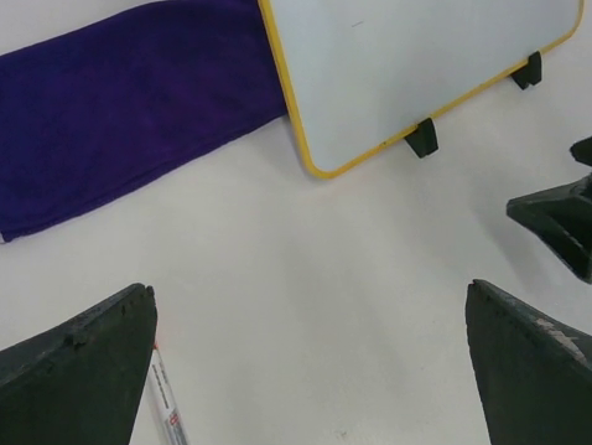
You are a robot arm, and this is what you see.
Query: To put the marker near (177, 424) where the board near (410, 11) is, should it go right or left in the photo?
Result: right
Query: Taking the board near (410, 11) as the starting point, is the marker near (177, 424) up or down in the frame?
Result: down
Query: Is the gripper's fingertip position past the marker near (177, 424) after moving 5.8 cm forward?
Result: yes
